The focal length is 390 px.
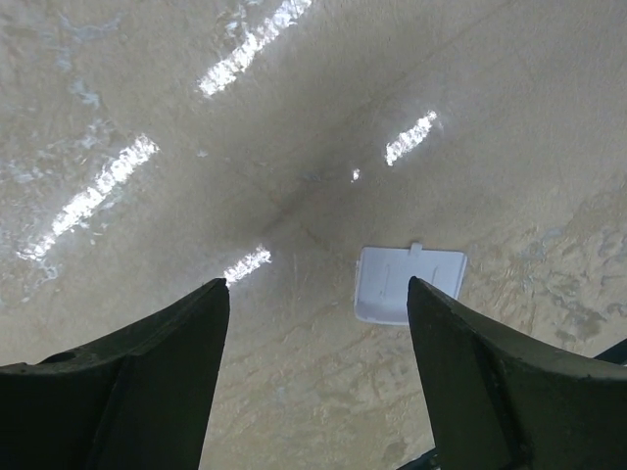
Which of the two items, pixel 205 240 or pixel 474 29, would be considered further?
pixel 205 240

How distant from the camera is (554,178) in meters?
0.17

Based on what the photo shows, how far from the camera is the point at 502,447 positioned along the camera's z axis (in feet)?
0.24

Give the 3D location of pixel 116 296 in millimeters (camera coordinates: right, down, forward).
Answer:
(-95, 26, 178)

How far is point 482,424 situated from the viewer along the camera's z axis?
0.263 ft

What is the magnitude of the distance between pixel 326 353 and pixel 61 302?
0.13 meters

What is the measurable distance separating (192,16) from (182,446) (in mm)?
139

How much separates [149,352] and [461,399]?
0.07 meters

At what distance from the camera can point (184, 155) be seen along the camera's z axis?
0.15 metres

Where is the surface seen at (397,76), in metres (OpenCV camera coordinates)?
(0.029, -0.063, 0.147)

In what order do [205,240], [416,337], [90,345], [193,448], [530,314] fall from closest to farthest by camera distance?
[90,345] < [193,448] < [416,337] < [205,240] < [530,314]

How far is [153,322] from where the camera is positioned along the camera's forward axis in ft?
0.32

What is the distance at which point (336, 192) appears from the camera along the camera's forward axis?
0.536 feet

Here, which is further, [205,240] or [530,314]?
[530,314]

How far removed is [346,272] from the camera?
7.02 inches

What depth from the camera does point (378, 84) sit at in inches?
5.80

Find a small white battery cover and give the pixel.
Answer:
(403,284)

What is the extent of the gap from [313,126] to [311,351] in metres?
0.11

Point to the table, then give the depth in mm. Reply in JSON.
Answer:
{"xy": [318, 295], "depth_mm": 182}
